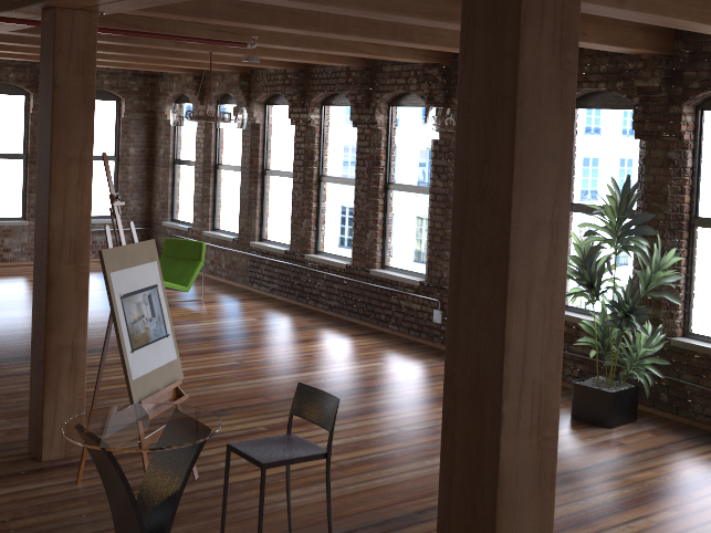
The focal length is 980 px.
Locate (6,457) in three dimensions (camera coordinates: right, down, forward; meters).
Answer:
(-2.38, 1.29, 7.07)

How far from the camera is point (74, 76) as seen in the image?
6704 millimetres

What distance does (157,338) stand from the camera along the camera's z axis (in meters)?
6.48

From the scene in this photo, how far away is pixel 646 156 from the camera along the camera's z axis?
333 inches

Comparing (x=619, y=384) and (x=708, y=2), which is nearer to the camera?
(x=708, y=2)

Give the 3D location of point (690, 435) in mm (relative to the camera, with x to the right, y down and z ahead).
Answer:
(2731, 1374, 7973)

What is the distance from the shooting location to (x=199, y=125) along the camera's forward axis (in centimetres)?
1025

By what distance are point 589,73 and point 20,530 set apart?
602cm

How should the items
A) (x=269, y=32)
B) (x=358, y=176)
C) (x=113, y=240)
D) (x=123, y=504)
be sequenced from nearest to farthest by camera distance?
1. (x=123, y=504)
2. (x=269, y=32)
3. (x=358, y=176)
4. (x=113, y=240)

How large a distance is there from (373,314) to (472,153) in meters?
8.69

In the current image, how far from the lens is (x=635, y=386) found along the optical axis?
27.0 feet

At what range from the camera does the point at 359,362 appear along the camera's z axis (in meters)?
10.1

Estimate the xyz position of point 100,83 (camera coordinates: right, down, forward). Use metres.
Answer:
(-4.18, -3.01, 16.20)

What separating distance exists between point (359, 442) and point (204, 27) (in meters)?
3.93

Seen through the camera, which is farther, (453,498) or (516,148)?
(453,498)

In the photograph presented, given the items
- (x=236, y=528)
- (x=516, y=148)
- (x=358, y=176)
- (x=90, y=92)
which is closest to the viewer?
(x=516, y=148)

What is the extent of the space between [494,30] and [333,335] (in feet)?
27.6

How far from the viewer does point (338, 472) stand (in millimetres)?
6917

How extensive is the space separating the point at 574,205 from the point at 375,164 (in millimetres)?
3133

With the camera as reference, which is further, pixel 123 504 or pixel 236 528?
pixel 236 528

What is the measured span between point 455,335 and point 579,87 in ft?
20.2

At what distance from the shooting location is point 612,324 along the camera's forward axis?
8010mm

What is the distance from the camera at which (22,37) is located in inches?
423
